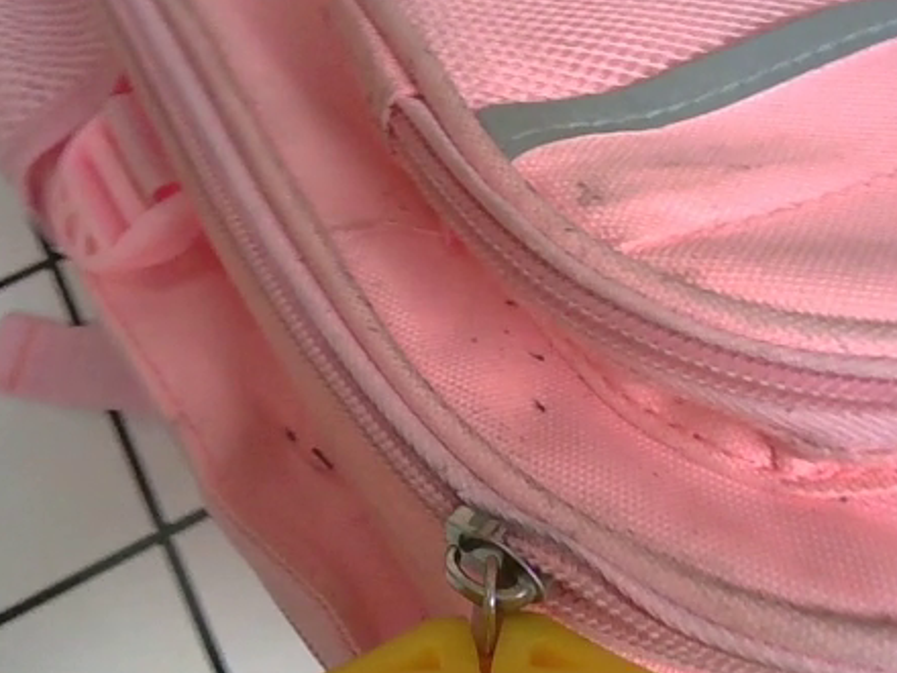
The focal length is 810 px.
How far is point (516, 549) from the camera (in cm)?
9.0
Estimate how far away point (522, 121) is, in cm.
9.7
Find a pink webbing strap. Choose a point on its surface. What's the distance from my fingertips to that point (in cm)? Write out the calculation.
Where the fingertips would meet: pixel (487, 659), depth: about 9.4 cm
Pink webbing strap: pixel (41, 359), depth: about 25.0 cm
Ahead = object depth - fingertip depth = 25.0 - 9.4 = 15.6 cm
Right of the fingertips: about -13.7 cm
Down from the fingertips: about -3.6 cm
Total distance = sqrt(ahead^2 + right^2 + down^2) = sqrt(15.6^2 + (-13.7)^2 + (-3.6)^2) = 21.1 cm
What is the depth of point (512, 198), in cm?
9.2
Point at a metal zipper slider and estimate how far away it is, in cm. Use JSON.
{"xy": [486, 570], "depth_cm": 8.9}
